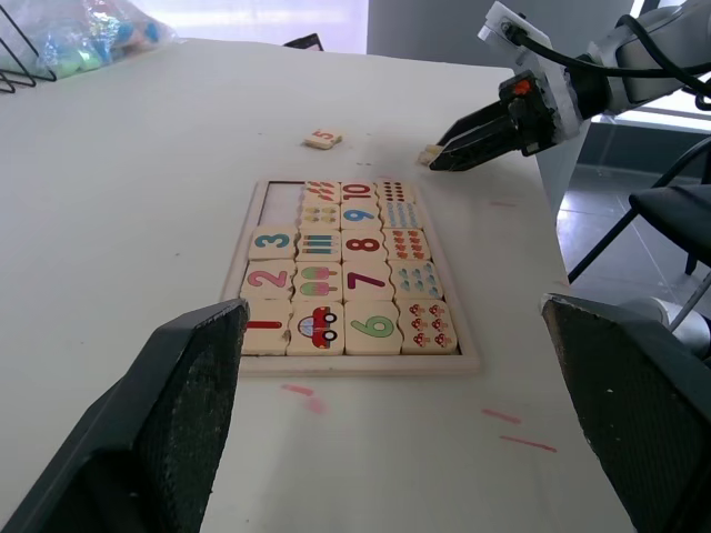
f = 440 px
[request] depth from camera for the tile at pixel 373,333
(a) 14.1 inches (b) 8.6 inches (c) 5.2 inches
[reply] (b)
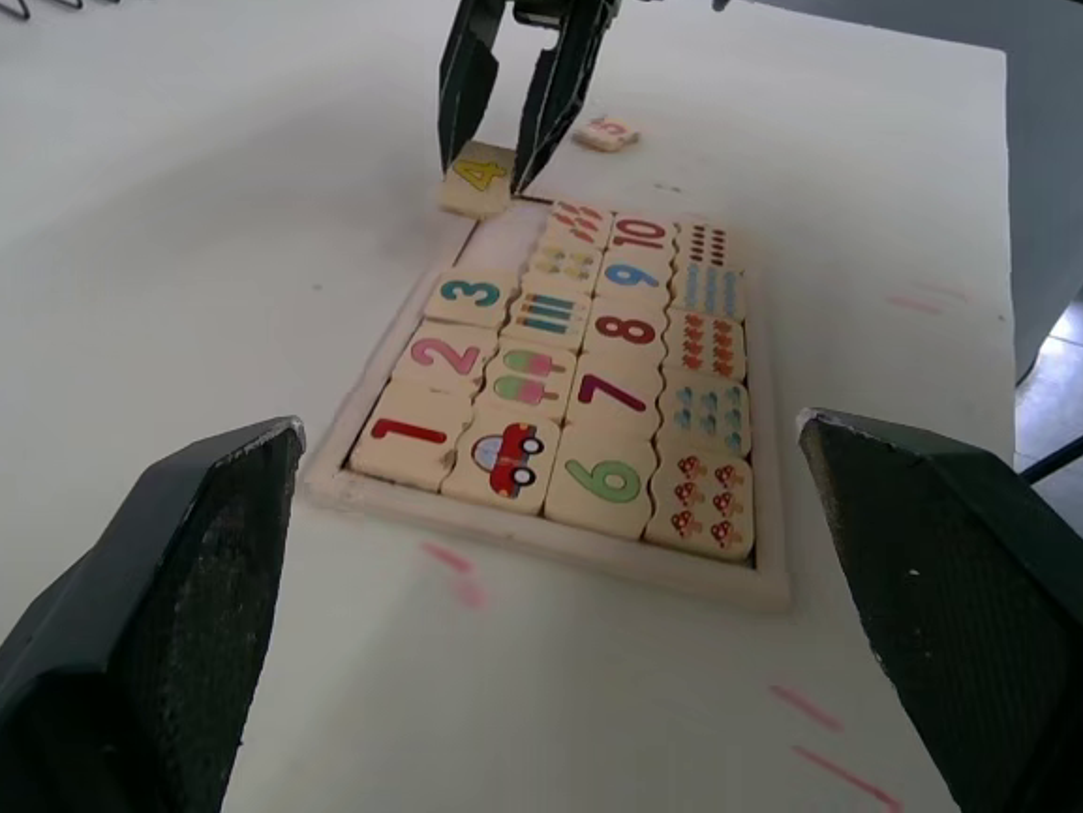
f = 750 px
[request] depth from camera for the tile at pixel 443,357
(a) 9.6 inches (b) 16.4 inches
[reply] (a)
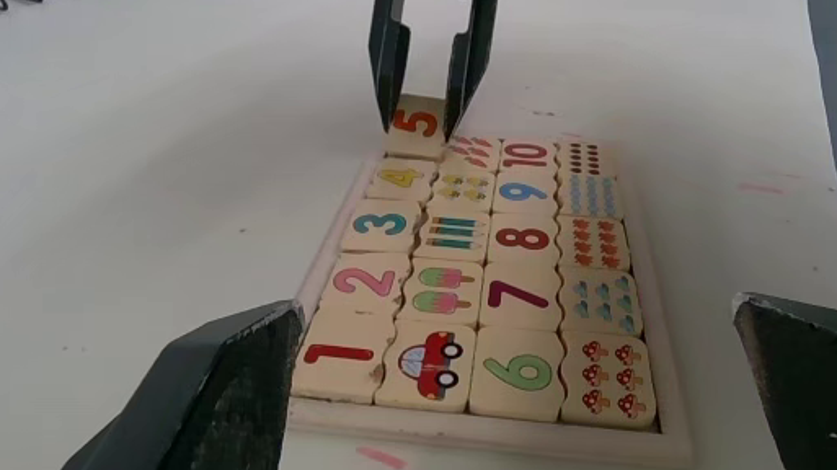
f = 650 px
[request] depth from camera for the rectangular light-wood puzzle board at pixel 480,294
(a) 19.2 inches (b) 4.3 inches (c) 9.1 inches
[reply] (c)
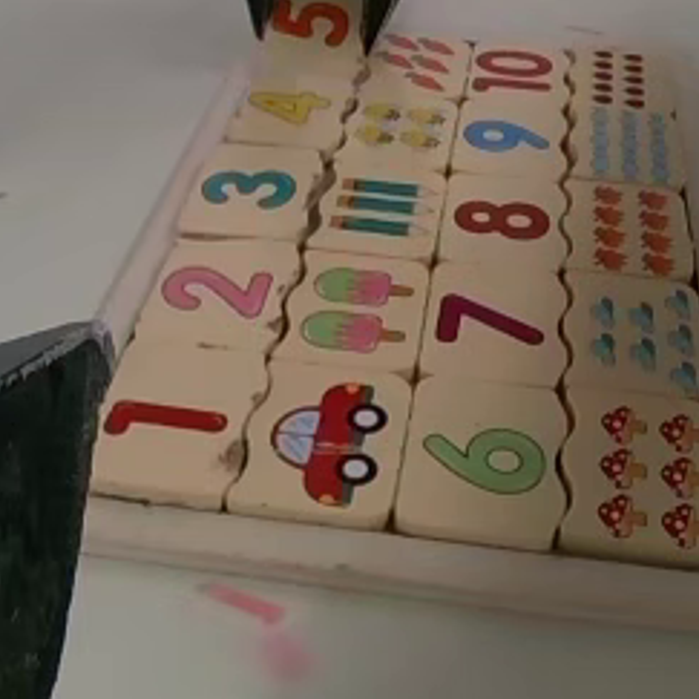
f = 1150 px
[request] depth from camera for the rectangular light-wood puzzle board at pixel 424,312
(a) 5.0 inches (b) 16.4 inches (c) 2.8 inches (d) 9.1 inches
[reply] (d)
